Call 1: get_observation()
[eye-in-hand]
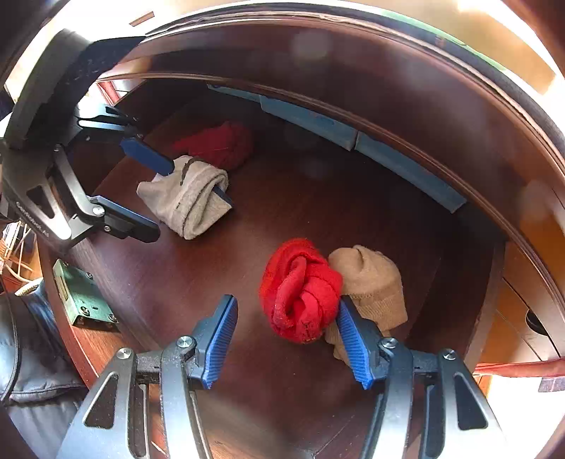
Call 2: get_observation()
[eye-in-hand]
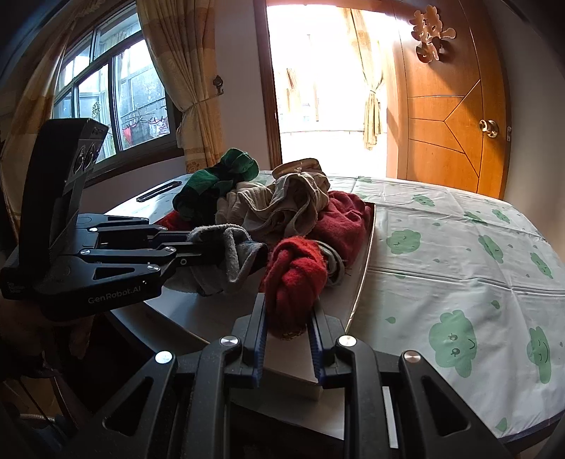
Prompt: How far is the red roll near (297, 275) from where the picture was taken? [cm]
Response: It's 10.2 cm away.

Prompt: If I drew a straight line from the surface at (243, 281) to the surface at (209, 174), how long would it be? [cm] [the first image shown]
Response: I'd say 9.3 cm.

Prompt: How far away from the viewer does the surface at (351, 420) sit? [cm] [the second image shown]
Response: I'd estimate 4.5 cm.

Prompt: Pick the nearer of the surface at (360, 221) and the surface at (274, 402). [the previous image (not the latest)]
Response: I'd say the surface at (274, 402).

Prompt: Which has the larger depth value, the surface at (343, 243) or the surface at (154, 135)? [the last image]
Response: The surface at (154, 135) is more distant.

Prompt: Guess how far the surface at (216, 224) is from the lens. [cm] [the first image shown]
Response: Roughly 18.8 cm.

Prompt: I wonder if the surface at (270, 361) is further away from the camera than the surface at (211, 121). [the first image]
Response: no

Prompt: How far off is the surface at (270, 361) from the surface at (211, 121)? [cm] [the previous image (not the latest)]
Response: I get 28.7 cm.

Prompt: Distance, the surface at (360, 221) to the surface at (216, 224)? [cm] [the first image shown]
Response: Roughly 12.8 cm.

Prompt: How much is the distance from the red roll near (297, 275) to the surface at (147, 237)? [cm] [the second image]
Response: It comes to 13.9 cm.

